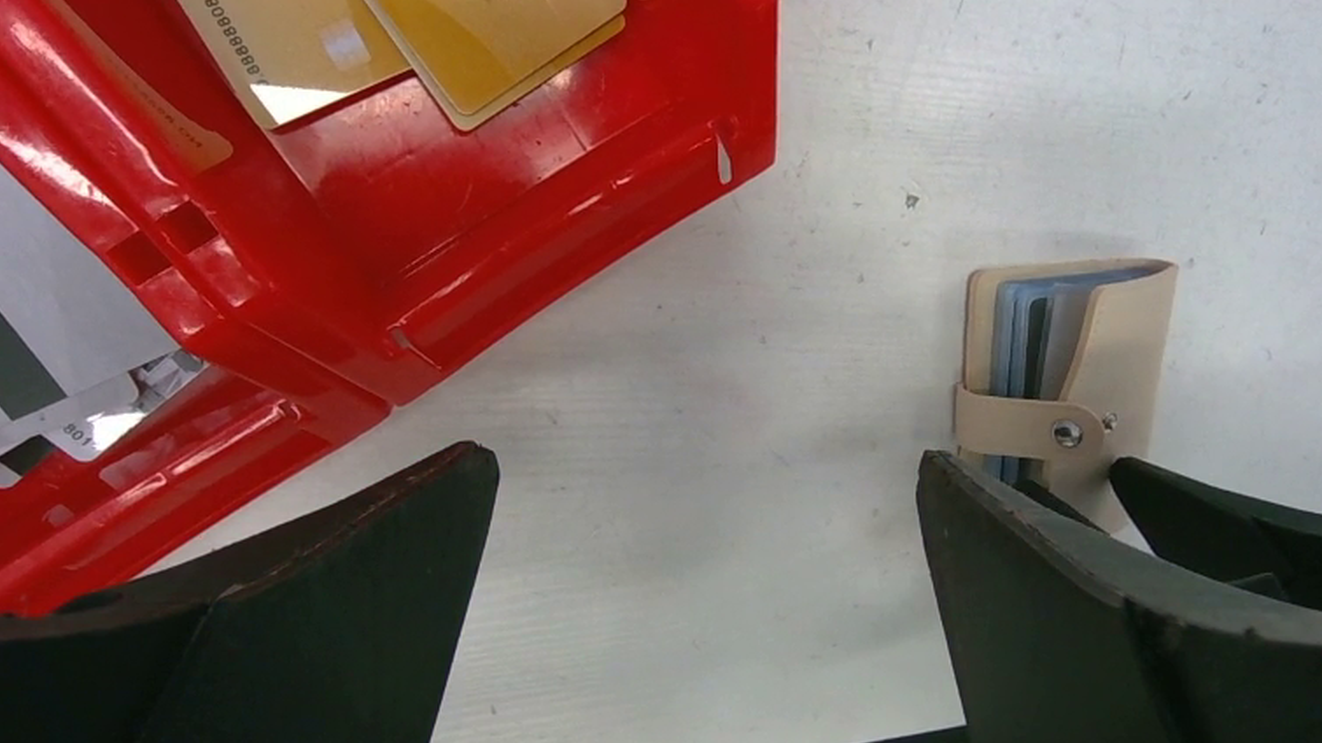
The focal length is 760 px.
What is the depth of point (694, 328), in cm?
24.6
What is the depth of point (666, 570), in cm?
26.7
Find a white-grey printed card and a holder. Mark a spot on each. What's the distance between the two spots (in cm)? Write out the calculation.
White-grey printed card: at (44, 335), depth: about 17.7 cm
Holder: at (1111, 360), depth: about 26.4 cm
Offset across the image: about 29.6 cm
Depth offset = 26.4 - 17.7 = 8.7 cm
Straight-line distance = sqrt(offset across the image^2 + depth offset^2) = sqrt(29.6^2 + 8.7^2) = 30.9 cm
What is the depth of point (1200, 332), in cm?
31.4
